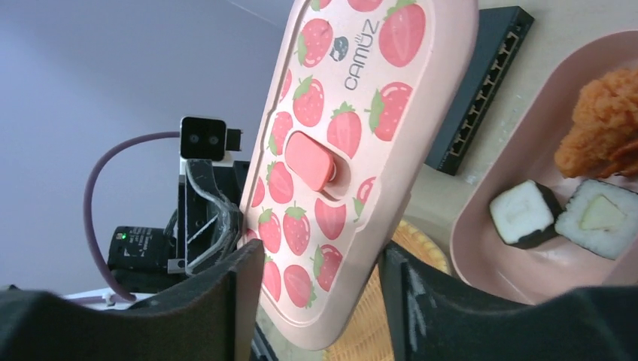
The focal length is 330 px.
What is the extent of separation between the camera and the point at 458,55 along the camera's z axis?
0.100 m

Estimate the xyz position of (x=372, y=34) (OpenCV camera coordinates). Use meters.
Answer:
(0.018, -0.057, 0.124)

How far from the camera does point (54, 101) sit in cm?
67.0

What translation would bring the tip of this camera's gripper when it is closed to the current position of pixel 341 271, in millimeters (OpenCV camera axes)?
(9, 9, -16)

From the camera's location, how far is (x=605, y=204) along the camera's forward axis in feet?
0.624

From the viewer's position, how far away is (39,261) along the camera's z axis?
691 millimetres

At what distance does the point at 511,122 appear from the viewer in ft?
0.937

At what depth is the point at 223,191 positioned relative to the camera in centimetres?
28.0

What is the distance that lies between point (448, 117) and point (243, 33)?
67.4cm

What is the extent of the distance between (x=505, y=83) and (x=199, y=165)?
0.286 metres

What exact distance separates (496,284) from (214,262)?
21.3cm

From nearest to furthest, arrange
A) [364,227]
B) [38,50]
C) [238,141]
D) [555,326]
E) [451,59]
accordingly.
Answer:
[555,326] < [451,59] < [364,227] < [238,141] < [38,50]

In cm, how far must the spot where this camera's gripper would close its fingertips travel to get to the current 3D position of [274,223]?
3.8

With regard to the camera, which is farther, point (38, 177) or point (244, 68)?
point (244, 68)

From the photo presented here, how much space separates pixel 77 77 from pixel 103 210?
292 mm

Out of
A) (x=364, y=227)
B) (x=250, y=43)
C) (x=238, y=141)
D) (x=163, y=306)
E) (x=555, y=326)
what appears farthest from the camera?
(x=250, y=43)

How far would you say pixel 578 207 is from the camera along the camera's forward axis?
0.202m

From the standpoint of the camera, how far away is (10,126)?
646 mm

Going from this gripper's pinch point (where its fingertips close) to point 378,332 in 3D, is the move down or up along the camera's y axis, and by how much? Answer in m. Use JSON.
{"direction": "down", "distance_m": 0.131}

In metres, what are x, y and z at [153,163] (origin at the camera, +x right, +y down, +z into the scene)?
(-0.402, -0.050, 0.763)

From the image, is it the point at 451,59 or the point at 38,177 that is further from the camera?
the point at 38,177

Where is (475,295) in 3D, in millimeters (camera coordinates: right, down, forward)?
(34, 25, 73)

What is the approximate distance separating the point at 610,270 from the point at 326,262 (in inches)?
6.00

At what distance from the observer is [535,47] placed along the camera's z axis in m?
0.282

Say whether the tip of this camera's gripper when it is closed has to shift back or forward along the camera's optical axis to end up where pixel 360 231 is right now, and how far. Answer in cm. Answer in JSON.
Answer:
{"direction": "back", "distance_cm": 2.4}

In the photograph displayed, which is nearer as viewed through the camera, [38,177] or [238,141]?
[238,141]

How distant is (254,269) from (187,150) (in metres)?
0.228
